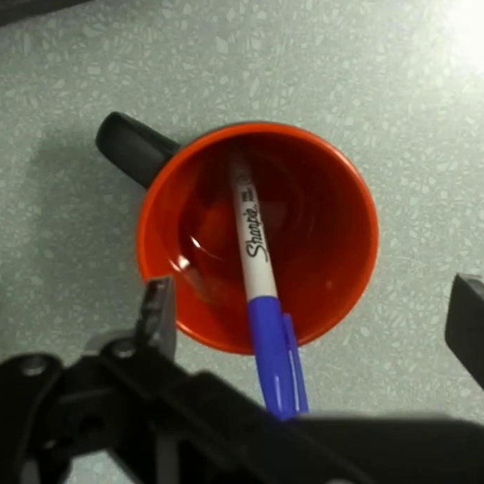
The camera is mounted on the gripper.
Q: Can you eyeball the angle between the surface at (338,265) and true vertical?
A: Approximately 5 deg.
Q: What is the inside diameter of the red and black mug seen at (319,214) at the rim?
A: Approximately 8.3 centimeters.
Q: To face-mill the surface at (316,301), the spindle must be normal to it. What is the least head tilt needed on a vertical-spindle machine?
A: Approximately 86 deg.
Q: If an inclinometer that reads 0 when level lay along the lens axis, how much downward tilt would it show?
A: Approximately 74 deg.
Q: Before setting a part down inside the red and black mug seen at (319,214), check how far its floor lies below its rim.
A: Approximately 7.9 centimeters.
